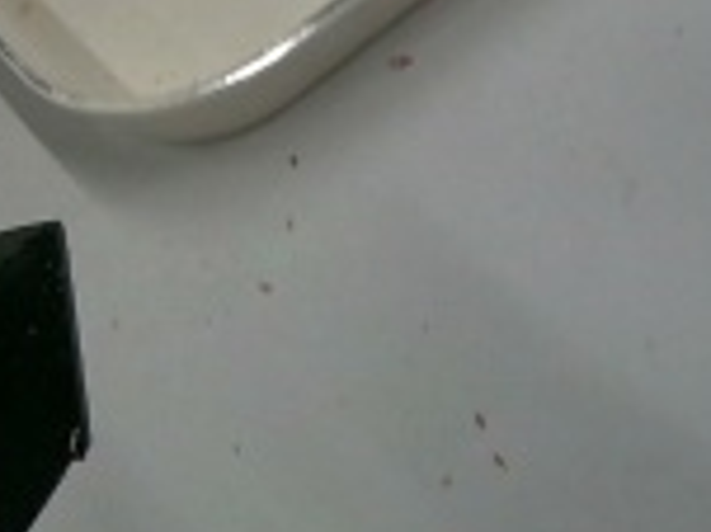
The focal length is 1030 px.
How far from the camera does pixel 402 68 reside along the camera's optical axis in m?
0.172

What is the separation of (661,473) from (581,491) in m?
0.010

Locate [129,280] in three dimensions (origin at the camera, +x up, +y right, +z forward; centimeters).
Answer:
(-0.2, -3.4, 16.5)

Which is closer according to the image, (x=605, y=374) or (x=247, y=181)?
(x=605, y=374)

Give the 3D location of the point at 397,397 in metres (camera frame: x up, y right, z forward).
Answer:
(-0.018, 0.006, 0.143)

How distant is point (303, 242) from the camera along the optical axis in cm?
16.0

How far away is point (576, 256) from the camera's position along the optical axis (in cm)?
14.7

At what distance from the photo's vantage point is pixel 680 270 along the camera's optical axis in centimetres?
14.1

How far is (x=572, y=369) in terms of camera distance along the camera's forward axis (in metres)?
0.139

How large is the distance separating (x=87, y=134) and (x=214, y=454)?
67 mm

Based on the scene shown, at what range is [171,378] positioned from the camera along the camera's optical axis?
0.154 meters

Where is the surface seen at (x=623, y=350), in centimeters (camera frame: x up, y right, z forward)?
(-1.2, 3.7, 13.8)

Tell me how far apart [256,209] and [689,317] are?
6.9 centimetres

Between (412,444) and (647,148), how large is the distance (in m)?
0.057

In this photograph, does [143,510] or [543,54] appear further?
[543,54]

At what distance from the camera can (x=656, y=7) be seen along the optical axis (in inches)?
6.51

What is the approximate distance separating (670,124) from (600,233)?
2.2 centimetres

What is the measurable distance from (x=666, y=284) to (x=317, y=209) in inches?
2.17

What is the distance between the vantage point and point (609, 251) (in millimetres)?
146

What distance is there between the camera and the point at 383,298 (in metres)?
0.152
